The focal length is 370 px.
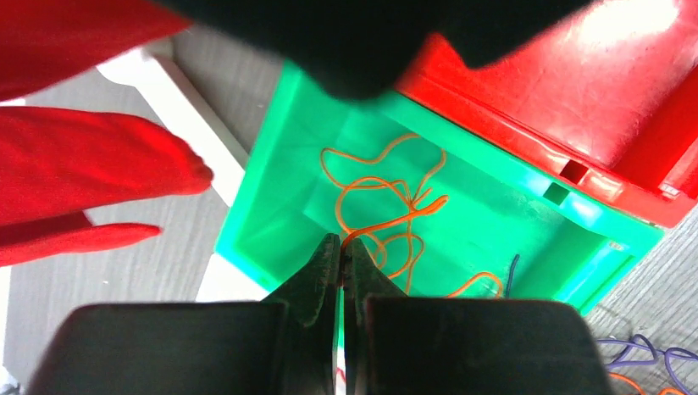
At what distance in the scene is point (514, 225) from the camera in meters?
0.213

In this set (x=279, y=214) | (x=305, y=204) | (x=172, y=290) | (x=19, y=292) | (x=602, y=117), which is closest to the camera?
(x=602, y=117)

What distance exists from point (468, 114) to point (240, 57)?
0.612 ft

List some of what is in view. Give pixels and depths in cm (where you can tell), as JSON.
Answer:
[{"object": "orange cable", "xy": [385, 221]}, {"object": "green bin", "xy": [267, 204], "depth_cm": 20.3}]

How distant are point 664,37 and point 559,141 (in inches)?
2.44

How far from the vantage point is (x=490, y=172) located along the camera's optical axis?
140mm

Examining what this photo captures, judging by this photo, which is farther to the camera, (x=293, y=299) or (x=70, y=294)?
(x=70, y=294)

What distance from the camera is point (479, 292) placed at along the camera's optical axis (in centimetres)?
22.9

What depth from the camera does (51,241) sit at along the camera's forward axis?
0.123m

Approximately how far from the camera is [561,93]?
0.190 m

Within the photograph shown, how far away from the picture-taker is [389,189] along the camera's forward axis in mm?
237

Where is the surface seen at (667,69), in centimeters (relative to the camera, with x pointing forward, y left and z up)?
(17.2, -15.0, 6.0)

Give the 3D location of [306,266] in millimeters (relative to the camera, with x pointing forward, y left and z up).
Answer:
(108, 13, -20)

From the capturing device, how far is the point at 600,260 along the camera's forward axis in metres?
0.163

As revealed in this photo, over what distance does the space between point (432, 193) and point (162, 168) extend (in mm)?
151

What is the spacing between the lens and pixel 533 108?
0.196 m

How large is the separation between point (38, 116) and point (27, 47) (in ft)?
0.148

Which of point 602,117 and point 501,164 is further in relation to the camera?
point 602,117
